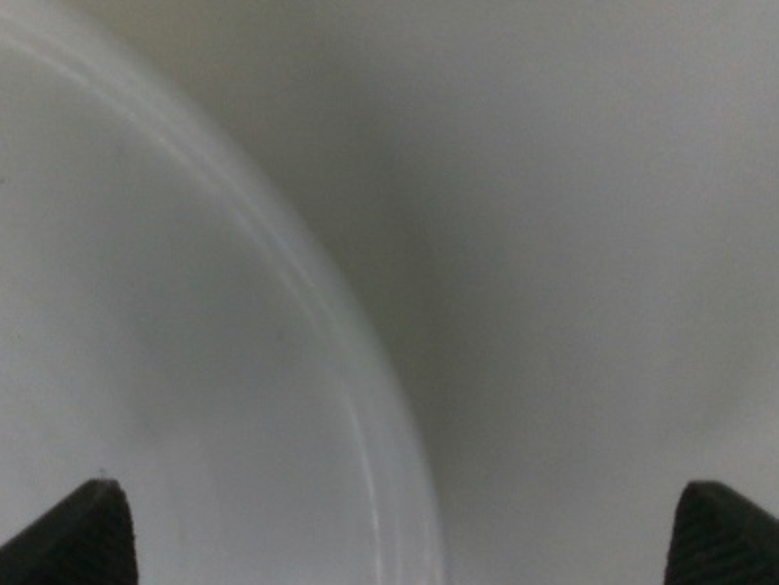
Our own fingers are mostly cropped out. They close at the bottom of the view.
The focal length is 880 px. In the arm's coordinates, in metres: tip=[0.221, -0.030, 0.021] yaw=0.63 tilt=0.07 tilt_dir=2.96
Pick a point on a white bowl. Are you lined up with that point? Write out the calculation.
White bowl: at (43, 309)
Where the gripper would land: (393, 505)
Gap right in the picture ≈ -0.051 m
Gap up in the picture ≈ 0.031 m
Picture right, in the arm's axes = (cos(yaw), sin(yaw)) = (cos(0.63), sin(0.63)) = (0.808, 0.589)
Picture up, in the arm's axes = (-sin(yaw), cos(yaw)) = (-0.589, 0.808)
Move = gap right × picture right + gap up × picture up = -0.051 × (0.808, 0.589) + 0.031 × (-0.589, 0.808) = (-0.059, -0.005) m
Target = tip + move = (0.221, -0.030) + (-0.059, -0.005) = (0.162, -0.035) m
Distance to move = √((-0.059)² + (-0.005)²) = 0.059 m
Lined up (within 0.02 m)? 0.059 ≥ 0.02, so no
